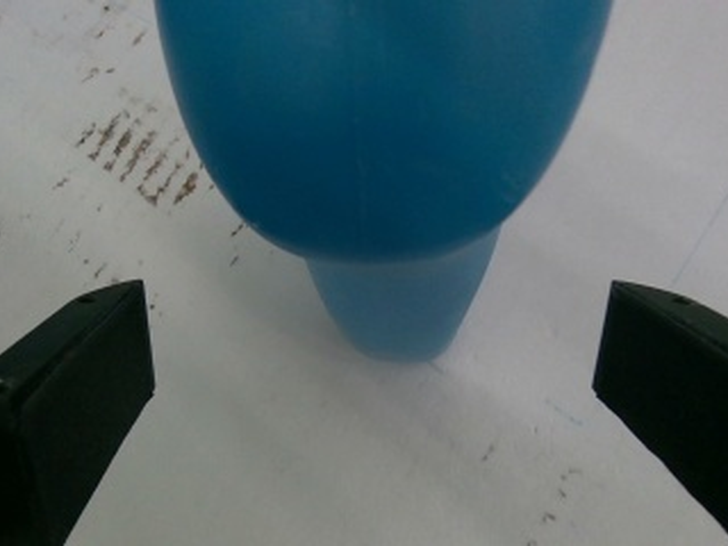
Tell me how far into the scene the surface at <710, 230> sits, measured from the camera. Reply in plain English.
Approximately 19.5 cm.
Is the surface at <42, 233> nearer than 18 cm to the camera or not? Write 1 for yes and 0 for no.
0
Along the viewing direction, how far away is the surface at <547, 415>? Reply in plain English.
The depth is 18.4 cm.
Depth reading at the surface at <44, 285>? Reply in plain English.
Approximately 21.9 cm.
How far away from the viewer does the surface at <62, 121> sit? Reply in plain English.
The surface at <62, 121> sits about 24.2 cm away.
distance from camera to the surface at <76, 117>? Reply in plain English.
24.1 cm.
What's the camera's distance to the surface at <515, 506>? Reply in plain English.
Depth: 17.7 cm.
